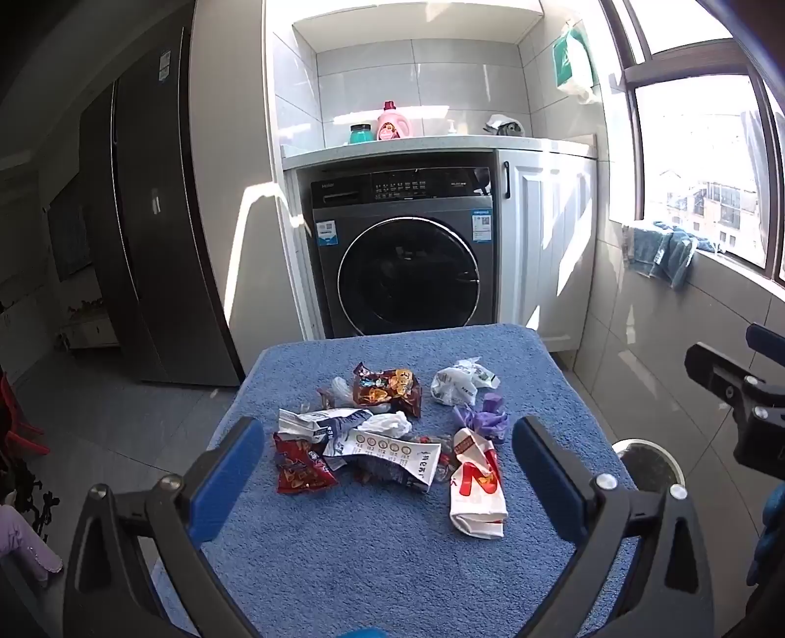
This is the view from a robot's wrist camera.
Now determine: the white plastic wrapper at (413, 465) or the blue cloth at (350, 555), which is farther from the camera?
The white plastic wrapper.

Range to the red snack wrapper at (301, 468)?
Approx. 32.2 centimetres.

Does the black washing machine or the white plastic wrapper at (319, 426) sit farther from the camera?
The black washing machine.

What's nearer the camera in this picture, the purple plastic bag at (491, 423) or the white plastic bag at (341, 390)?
The purple plastic bag.

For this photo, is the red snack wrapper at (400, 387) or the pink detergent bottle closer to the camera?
The red snack wrapper.

